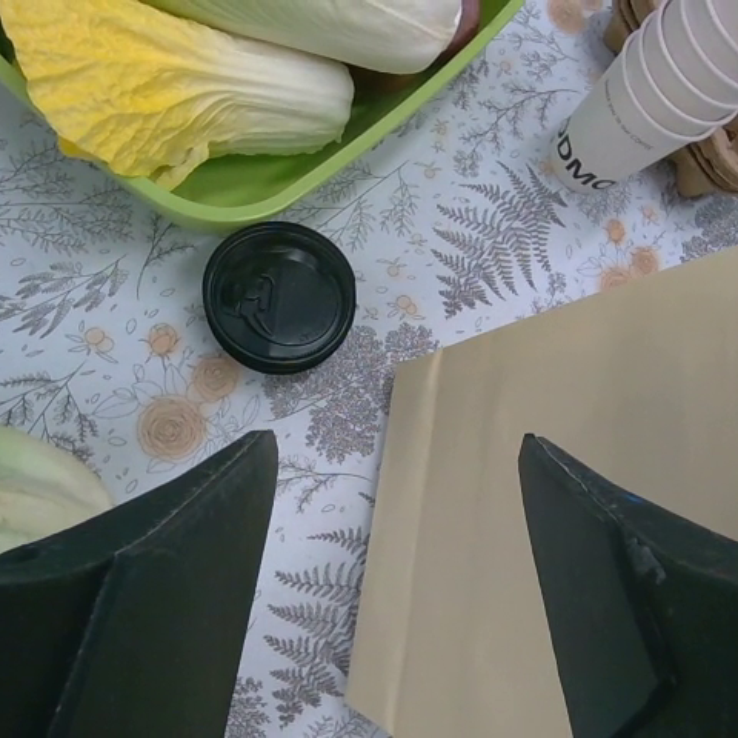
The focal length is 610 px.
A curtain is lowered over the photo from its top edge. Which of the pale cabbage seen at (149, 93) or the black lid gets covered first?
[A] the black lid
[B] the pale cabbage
[B]
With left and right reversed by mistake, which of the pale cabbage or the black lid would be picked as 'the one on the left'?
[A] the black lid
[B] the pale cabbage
[A]
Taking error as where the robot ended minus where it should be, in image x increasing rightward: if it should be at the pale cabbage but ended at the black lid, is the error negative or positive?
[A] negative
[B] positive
[B]
